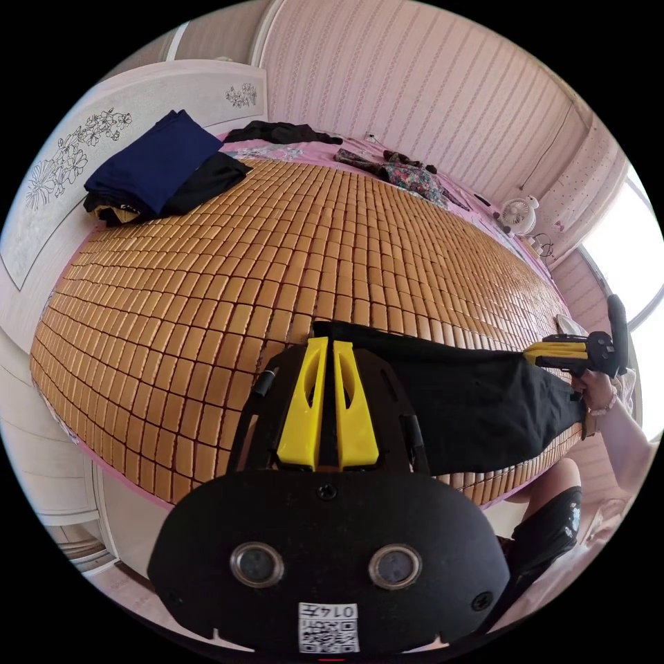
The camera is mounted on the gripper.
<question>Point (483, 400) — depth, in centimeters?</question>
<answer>23.7 cm</answer>
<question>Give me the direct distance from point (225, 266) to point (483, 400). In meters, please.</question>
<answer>0.428 m</answer>
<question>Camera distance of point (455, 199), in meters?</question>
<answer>0.685 m</answer>
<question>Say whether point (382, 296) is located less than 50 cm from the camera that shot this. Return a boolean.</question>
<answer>True</answer>
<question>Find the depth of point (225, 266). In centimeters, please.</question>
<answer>23.9 cm</answer>
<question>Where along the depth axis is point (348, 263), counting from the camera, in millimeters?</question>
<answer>290 mm</answer>
